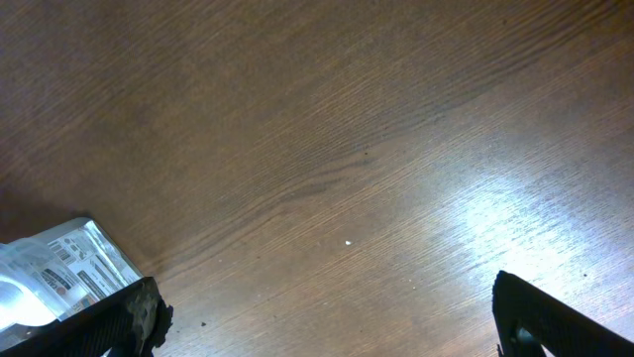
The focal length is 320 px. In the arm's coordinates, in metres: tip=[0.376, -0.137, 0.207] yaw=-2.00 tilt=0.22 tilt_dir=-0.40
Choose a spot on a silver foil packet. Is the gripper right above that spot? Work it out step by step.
Silver foil packet: pixel (52, 276)
Going straight down, the gripper lands at: (316, 167)
Gap right in the picture: about -0.212 m
Gap up in the picture: about -0.078 m
Picture right, in the arm's axes = (cos(yaw), sin(yaw)) = (cos(-2.00), sin(-2.00)) = (-0.416, -0.909)
Picture up, in the arm's axes = (-sin(yaw), cos(yaw)) = (0.909, -0.416)
Move = gap right * picture right + gap up * picture up = -0.212 * (-0.416, -0.909) + (-0.078) * (0.909, -0.416) = (0.017, 0.225) m
Goal = tip + move = (0.376, -0.137) + (0.017, 0.225) = (0.393, 0.088) m
Length of the move = sqrt(0.017^2 + 0.225^2) = 0.226 m
Lined up (within 0.02 m)? 0.226 >= 0.02, so no
